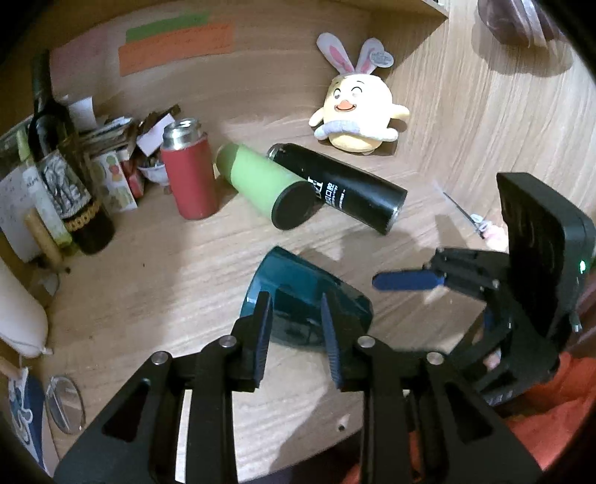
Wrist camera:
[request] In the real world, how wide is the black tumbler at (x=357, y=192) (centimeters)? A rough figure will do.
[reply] 6 centimeters, roughly.
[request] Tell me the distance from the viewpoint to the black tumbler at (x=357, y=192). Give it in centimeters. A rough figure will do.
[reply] Estimated at 27 centimeters.
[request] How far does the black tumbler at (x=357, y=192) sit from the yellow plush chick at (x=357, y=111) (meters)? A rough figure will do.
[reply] The distance is about 0.22 meters.
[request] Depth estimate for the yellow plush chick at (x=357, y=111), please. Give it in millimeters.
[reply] About 374 millimeters.
